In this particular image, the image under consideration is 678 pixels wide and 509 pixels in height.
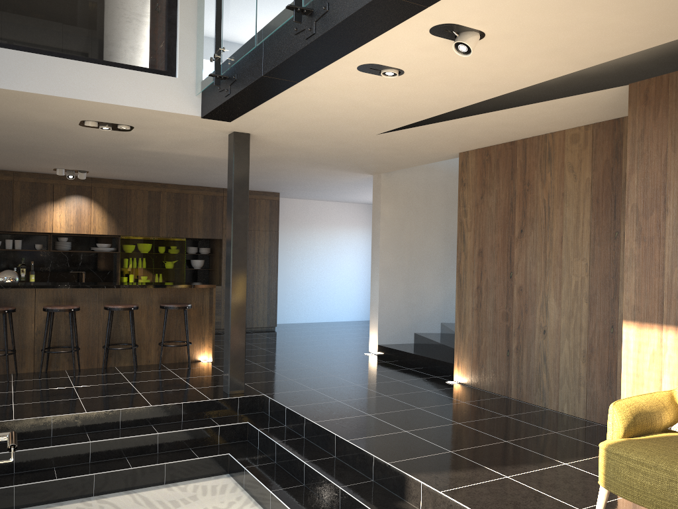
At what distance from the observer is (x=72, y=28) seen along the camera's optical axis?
2528 cm

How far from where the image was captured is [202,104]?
5369 millimetres

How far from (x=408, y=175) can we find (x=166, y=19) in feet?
14.8

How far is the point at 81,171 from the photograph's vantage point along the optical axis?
9.14 metres

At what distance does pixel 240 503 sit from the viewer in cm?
467

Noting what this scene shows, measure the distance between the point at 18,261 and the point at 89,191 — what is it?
1.76 m

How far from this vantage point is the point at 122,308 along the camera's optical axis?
697 centimetres

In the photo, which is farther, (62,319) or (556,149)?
(62,319)

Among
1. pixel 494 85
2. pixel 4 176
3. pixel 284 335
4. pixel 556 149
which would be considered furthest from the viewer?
pixel 284 335

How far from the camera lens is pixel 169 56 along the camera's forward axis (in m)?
5.32

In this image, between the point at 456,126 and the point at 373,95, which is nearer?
the point at 373,95

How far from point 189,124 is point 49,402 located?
9.70 ft

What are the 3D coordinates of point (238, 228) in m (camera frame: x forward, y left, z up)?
(6.04, 1.03, 0.35)

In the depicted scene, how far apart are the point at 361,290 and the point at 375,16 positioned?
35.1ft

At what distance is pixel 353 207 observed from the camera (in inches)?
528

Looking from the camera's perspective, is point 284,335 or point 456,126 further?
point 284,335

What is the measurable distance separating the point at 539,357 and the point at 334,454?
2.37 meters

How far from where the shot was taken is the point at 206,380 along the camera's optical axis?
22.0ft

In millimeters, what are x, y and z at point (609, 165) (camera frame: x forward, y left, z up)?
(5175, -2384, 856)

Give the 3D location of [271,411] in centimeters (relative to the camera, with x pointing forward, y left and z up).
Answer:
(588, 68, -149)

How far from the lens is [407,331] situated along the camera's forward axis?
8911 mm

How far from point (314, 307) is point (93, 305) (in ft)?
20.6

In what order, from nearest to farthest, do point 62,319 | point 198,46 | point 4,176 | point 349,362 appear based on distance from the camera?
point 198,46, point 62,319, point 349,362, point 4,176
